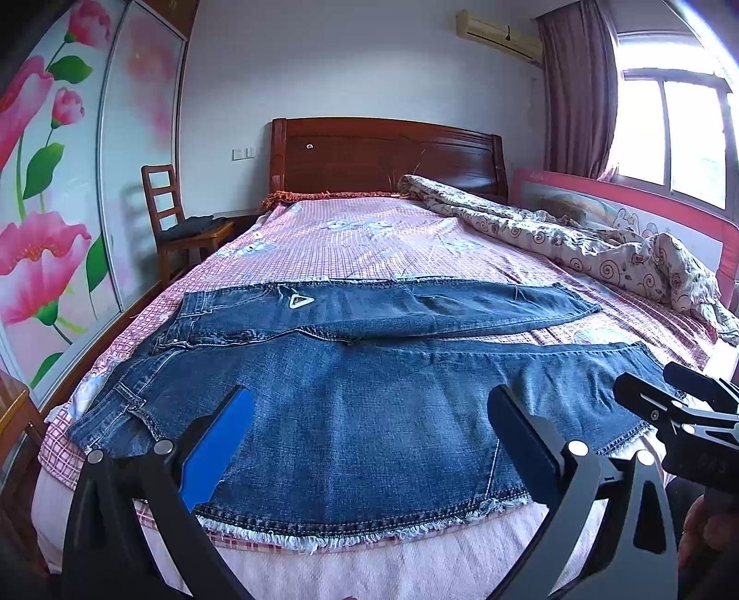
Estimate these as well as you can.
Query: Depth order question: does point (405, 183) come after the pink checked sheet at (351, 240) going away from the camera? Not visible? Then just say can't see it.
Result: Yep
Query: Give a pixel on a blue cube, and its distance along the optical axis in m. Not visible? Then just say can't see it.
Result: can't see it
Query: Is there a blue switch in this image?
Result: Nope
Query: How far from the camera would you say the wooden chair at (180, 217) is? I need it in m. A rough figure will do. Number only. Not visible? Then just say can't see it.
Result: 1.5
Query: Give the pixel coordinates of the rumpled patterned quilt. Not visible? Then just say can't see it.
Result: (578, 240)
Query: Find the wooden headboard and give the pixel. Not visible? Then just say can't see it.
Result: (384, 157)
